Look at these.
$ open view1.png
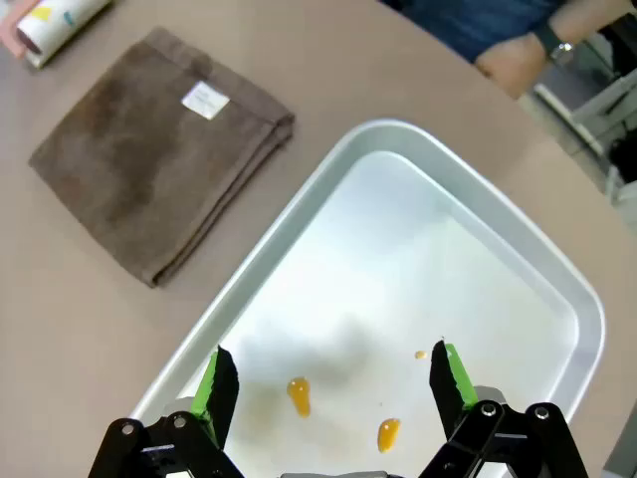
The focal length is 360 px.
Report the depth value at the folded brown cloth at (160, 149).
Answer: 9.6 inches.
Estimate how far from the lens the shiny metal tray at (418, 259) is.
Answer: 10.4 inches.
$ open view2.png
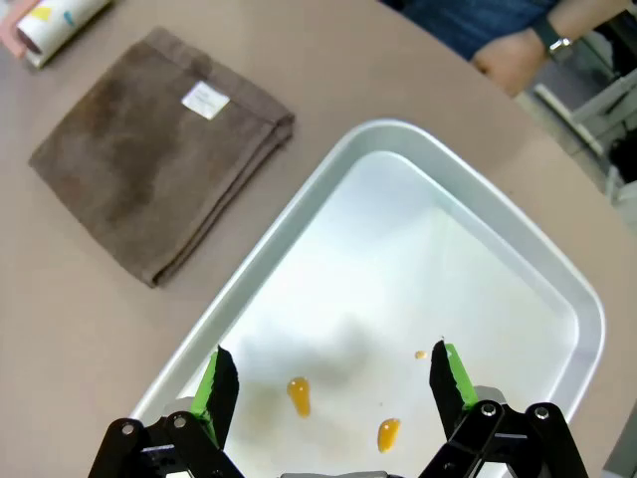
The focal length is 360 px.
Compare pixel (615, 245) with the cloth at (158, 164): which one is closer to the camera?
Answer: The cloth at (158, 164).
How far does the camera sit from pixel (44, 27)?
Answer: 8.3 inches.
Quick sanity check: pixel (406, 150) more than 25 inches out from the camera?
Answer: Nope.
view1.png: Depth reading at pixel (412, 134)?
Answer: 10.1 inches.
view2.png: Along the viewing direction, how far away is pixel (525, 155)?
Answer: 11.7 inches.
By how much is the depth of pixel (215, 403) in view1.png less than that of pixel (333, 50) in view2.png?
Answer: 7.0 inches.
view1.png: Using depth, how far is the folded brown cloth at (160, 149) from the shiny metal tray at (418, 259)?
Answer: 8.2 inches.
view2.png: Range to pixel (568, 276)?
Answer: 10.3 inches.
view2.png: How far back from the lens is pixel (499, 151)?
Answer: 11.5 inches.
